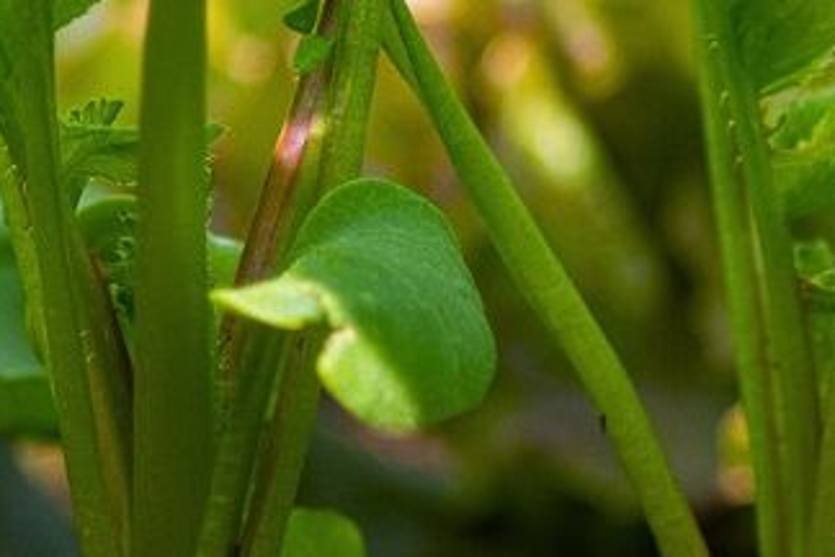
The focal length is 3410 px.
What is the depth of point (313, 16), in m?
0.260
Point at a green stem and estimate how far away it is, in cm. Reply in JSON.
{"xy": [758, 292], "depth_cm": 29.4}
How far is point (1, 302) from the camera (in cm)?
39.1
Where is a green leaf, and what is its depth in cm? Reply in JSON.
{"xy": [382, 305], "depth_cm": 21.8}
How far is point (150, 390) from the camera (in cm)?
25.1
